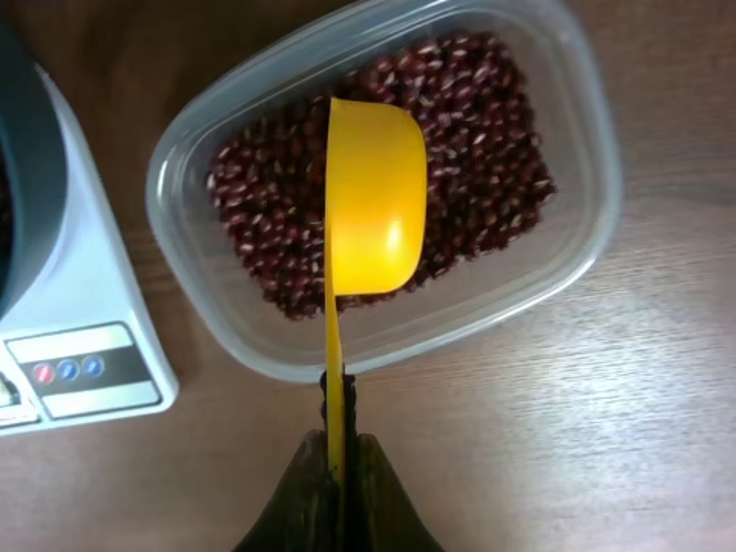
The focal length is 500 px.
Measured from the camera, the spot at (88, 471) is 30.5 cm away.
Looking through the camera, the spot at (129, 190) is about 24.3 cm away.
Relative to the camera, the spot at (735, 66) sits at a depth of 23.0 cm.
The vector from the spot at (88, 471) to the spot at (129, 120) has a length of 22.0 cm.
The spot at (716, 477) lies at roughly 31.2 cm from the camera.
